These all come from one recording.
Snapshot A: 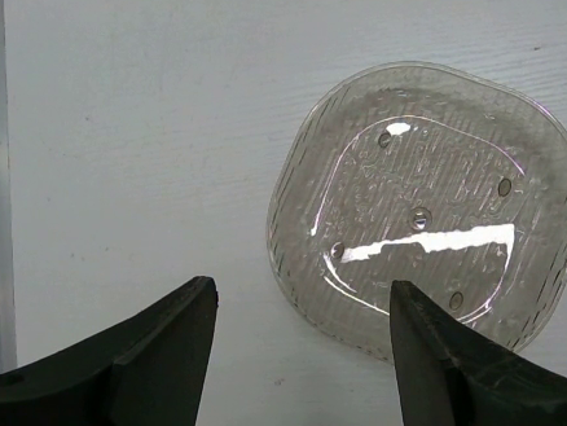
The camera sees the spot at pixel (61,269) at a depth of 30 cm.
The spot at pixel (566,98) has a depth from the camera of 25 cm.
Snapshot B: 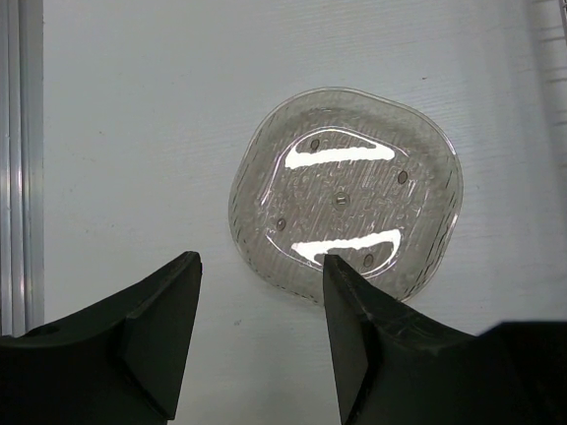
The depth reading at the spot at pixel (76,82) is 32 cm.
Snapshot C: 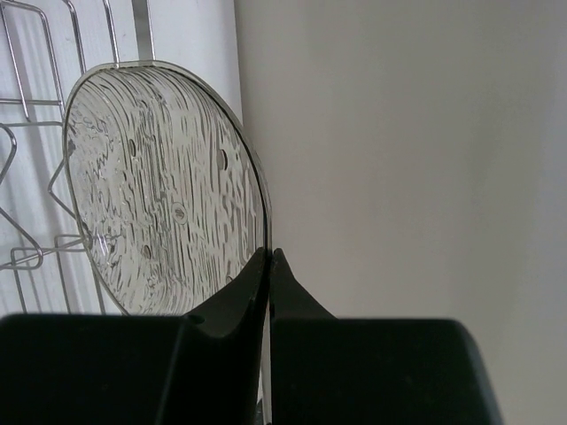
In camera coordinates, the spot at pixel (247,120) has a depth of 53 cm.
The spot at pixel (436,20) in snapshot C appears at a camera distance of 39 cm.
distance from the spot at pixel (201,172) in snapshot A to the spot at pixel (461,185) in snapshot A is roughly 14 cm
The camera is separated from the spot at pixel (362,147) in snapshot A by 27 cm.
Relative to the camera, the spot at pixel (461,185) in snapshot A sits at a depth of 25 cm.
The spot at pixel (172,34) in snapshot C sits 39 cm from the camera.
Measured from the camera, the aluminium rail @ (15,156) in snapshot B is 34 cm away.
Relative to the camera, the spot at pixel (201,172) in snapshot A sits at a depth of 29 cm.
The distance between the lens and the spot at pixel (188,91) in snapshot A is 29 cm.
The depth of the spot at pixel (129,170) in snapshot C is 18 cm.
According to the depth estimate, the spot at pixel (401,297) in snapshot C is 50 cm from the camera.
